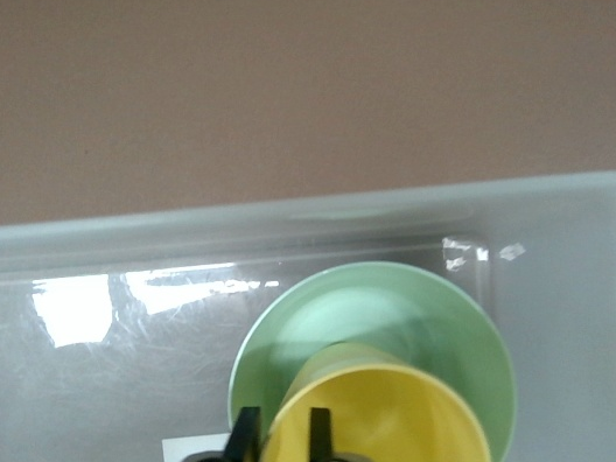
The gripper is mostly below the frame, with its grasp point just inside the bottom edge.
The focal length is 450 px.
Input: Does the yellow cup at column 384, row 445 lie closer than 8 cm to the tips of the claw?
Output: Yes.
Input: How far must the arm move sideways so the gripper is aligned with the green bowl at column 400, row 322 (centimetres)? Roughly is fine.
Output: right 5
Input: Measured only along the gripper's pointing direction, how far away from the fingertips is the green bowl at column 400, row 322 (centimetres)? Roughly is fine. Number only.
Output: 6
